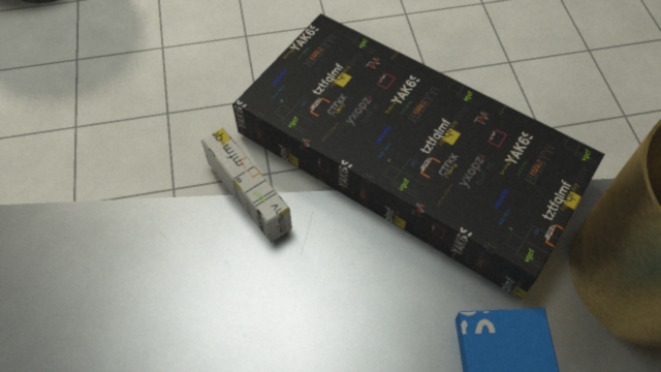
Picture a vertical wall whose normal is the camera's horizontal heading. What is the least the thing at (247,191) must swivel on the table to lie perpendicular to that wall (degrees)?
~38 deg
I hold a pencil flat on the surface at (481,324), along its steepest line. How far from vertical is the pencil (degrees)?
~90 deg
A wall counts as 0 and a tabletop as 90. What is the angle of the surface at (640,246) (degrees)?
~0 deg
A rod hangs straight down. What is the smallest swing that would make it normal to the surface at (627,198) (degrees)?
~90 deg
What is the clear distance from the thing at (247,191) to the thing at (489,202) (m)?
~0.013m
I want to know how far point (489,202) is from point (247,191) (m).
~0.118m
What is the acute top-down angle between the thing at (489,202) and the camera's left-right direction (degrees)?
~34 deg
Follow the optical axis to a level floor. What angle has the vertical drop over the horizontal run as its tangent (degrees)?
~59 deg
